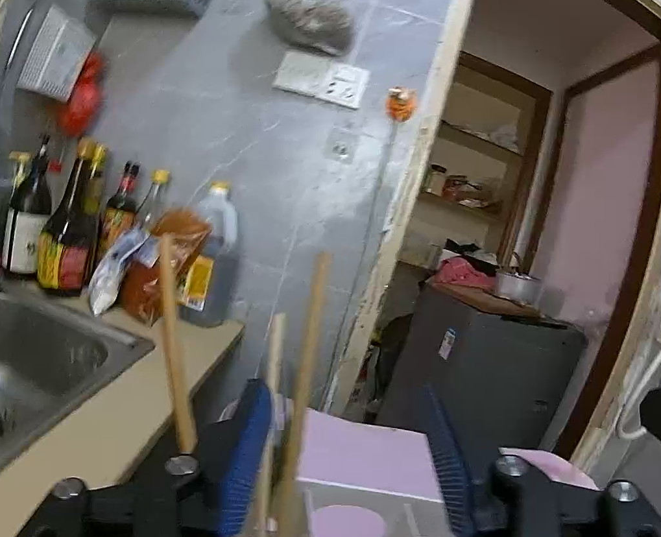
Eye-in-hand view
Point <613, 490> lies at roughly 5.9 cm from the camera.
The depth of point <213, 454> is 8.6 cm.
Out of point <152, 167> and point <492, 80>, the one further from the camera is point <492, 80>.
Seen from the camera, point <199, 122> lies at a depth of 73.1 cm.
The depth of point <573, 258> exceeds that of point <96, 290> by 87.7 cm.
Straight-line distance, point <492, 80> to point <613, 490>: 231.4 cm.
